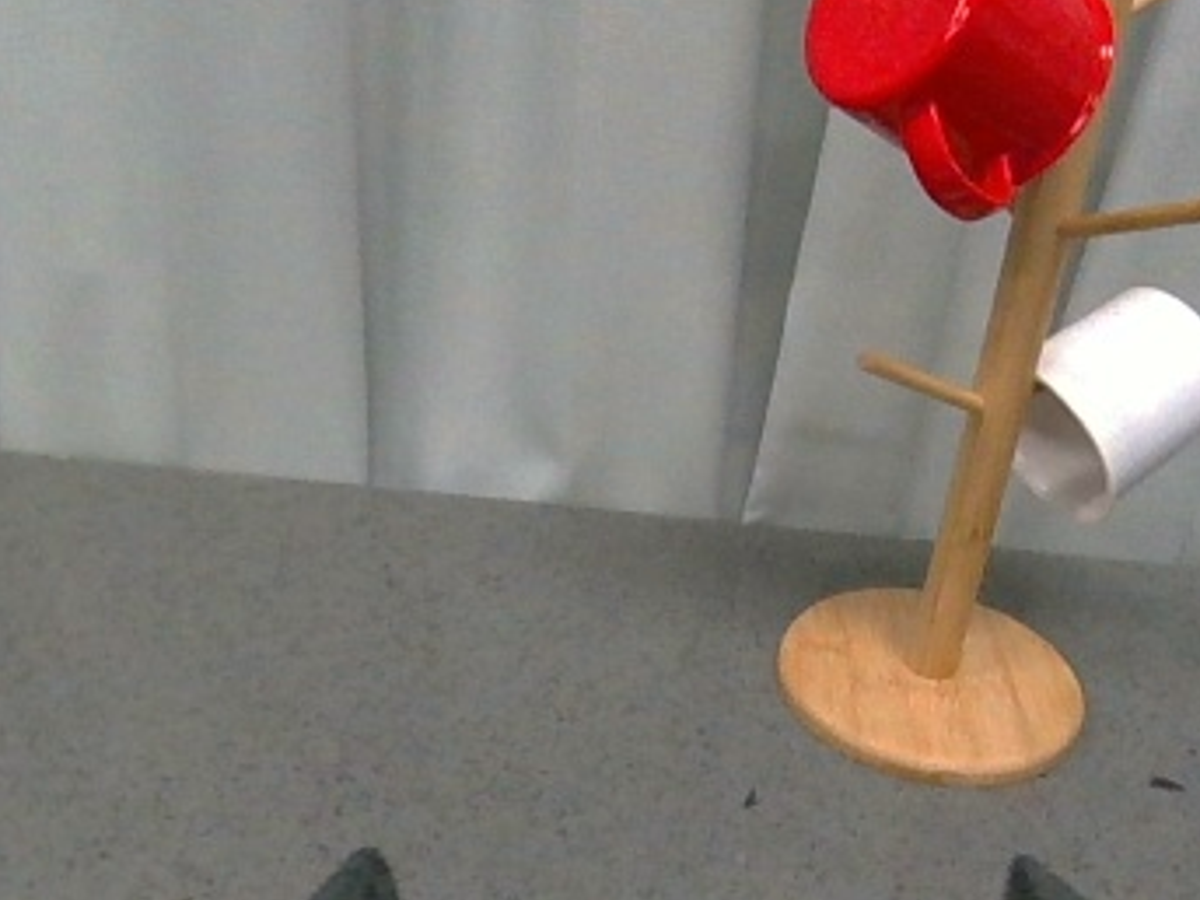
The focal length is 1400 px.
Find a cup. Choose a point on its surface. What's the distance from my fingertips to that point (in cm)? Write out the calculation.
Where the fingertips would meet: pixel (691, 898), depth ≈ 10.2 cm
Cup: pixel (1131, 379), depth ≈ 52.0 cm
Ahead = object depth - fingertip depth = 52.0 - 10.2 = 41.8 cm
Right of the fingertips ≈ 20.7 cm
Down from the fingertips ≈ -11.7 cm
Straight-line distance = sqrt(ahead^2 + right^2 + down^2) = sqrt(41.8^2 + 20.7^2 + (-11.7)^2) = 48.1 cm
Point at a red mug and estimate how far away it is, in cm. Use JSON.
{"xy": [967, 47], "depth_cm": 40.4}
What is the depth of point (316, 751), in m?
0.552
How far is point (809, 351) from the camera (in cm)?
65.8
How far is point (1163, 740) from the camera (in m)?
0.594
